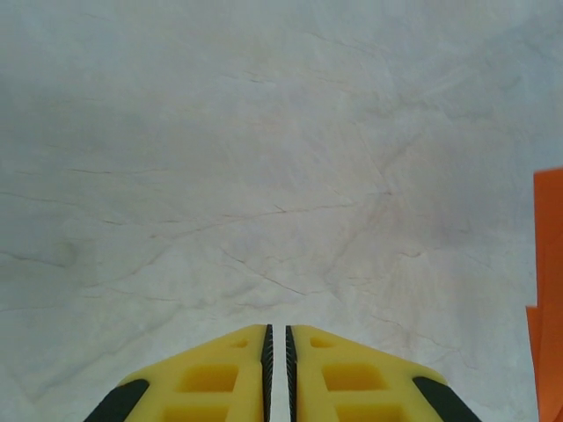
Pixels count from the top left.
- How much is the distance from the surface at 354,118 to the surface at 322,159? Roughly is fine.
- 5 cm
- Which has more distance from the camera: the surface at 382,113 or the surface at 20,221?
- The surface at 382,113
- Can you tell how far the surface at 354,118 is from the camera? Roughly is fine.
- 25 cm
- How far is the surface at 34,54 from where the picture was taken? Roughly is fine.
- 15 cm
